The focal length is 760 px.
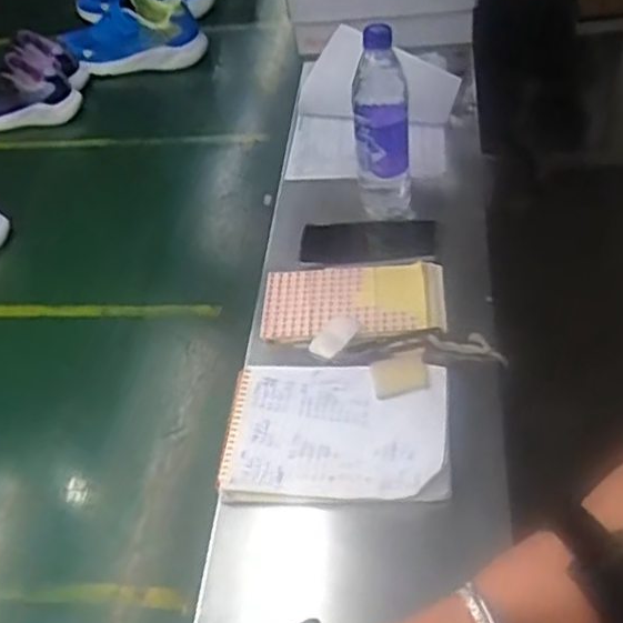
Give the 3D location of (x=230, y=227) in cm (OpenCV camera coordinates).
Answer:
(-10.5, -10.9, 99.6)

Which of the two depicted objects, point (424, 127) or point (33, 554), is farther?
point (424, 127)

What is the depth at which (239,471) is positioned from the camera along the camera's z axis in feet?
2.301

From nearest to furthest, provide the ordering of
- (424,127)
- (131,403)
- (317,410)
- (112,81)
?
1. (317,410)
2. (131,403)
3. (424,127)
4. (112,81)

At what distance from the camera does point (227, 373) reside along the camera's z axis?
0.825 metres

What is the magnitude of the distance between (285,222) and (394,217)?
13.3 cm

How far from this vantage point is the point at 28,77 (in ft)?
3.798

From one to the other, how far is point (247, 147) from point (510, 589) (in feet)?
2.732

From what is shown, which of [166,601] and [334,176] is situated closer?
[166,601]

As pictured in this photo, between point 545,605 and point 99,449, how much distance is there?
533 millimetres

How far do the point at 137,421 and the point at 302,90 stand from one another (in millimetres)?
554

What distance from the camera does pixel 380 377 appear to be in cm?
75.2

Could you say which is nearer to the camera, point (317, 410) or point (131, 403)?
point (317, 410)

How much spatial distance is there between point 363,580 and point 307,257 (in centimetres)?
41.3

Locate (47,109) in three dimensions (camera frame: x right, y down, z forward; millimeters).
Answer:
(-400, -306, 1180)

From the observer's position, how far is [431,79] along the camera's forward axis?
92.3 cm

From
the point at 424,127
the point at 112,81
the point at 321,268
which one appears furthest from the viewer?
the point at 112,81

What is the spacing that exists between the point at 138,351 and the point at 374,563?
38.3 centimetres

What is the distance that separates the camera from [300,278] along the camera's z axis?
0.869 meters

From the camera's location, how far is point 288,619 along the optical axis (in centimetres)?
61.2

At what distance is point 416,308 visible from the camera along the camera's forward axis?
0.814 meters

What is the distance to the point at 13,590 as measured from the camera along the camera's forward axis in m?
0.700

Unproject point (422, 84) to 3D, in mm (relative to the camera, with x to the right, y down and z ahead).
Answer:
(136, -276, 932)
